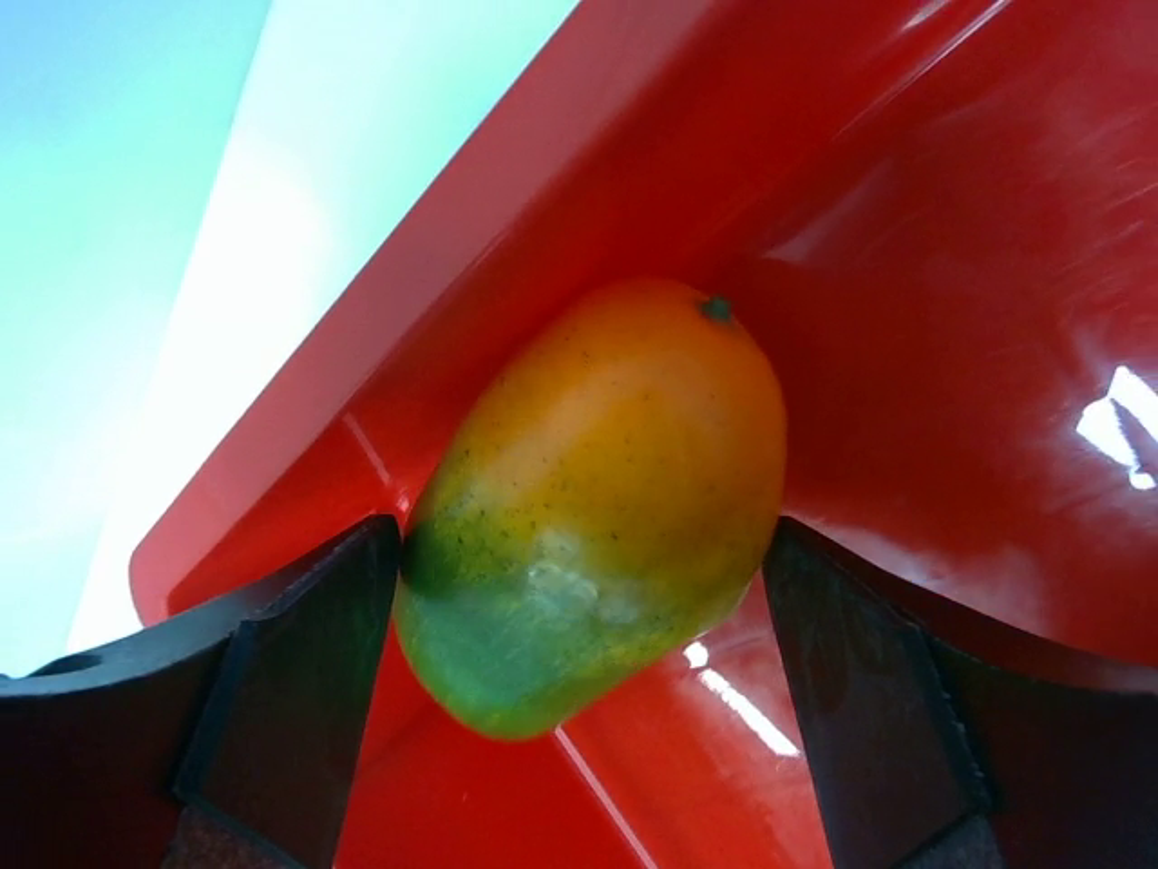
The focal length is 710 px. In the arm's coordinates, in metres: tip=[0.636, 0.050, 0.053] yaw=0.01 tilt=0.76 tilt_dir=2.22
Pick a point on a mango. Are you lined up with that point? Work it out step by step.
Mango: pixel (599, 489)
Where the gripper would land if lowered straight down: (577, 534)
Gap right in the picture ≈ 0.017 m
Gap up in the picture ≈ 0.020 m
Picture right, in the arm's axes = (cos(yaw), sin(yaw)) = (cos(0.01), sin(0.01)) = (1.000, 0.010)
Picture up, in the arm's axes = (-sin(yaw), cos(yaw)) = (-0.010, 1.000)
Move = gap right × picture right + gap up × picture up = 0.017 × (1.000, 0.010) + 0.020 × (-0.010, 1.000) = (0.017, 0.020) m
Target = tip + move = (0.636, 0.050) + (0.017, 0.020) = (0.653, 0.070) m
Length of the move = √(0.017² + 0.020²) = 0.026 m
Lined up (within 0.02 m)? 0.026 ≥ 0.02, so no
